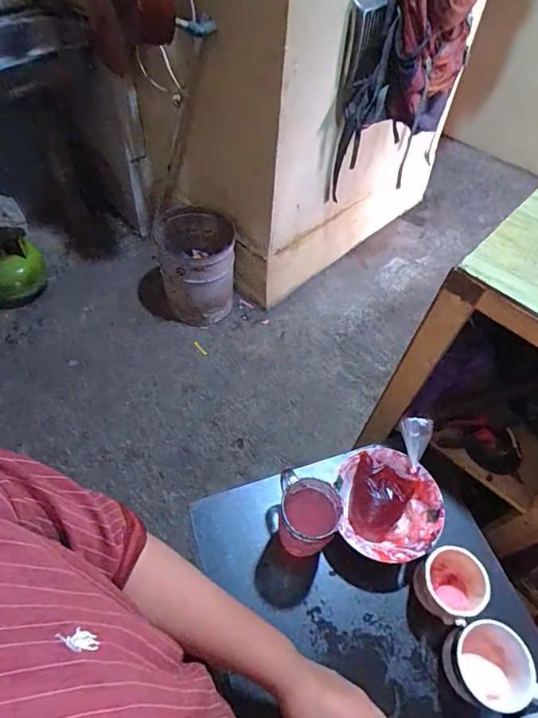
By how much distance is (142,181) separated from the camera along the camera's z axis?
6.371 feet

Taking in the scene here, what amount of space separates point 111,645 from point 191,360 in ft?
5.099

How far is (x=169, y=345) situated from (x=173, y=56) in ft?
3.303

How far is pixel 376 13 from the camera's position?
4.318 ft

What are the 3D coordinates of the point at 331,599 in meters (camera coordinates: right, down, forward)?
(0.083, 0.321, 0.600)

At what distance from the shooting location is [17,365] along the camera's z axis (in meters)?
1.794

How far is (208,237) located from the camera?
6.009 feet

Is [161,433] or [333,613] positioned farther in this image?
[161,433]

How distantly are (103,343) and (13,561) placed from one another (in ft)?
5.644

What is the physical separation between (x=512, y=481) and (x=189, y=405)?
1.138 m

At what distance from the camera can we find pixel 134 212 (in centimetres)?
211.7

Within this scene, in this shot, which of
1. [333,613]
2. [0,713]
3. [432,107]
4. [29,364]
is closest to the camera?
[0,713]

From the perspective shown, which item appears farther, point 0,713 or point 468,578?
point 468,578

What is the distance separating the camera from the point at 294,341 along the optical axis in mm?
1843

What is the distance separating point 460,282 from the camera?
563 millimetres

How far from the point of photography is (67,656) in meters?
0.227

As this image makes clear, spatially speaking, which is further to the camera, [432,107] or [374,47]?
[432,107]

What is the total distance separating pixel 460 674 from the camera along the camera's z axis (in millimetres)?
535

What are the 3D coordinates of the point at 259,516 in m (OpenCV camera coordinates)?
(-0.015, 0.231, 0.661)

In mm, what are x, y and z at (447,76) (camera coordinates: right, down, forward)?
(594, -940, 1497)

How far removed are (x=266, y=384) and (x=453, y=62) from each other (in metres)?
1.257

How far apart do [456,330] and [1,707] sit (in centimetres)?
59.5

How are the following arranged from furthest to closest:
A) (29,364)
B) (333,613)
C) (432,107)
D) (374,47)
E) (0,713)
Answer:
1. (29,364)
2. (432,107)
3. (374,47)
4. (333,613)
5. (0,713)
